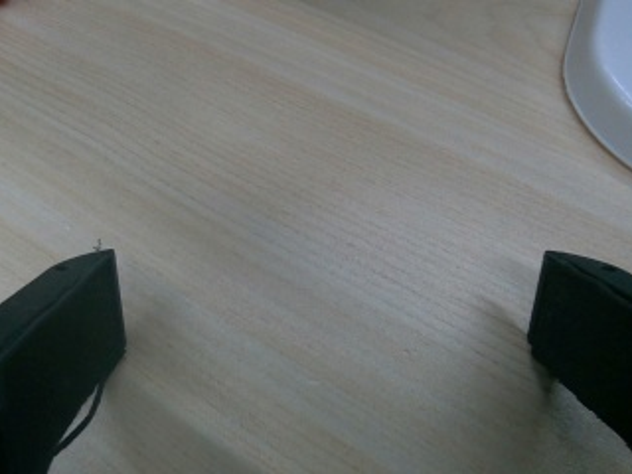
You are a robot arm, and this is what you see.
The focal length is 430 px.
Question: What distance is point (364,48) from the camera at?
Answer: 5.6 in

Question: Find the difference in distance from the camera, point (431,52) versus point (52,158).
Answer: 1.1 in

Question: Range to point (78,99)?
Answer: 4.9 in

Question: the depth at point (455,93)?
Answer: 5.3 in

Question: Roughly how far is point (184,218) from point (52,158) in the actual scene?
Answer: 1.7 in

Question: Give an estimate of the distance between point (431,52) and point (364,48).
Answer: 0.9 in

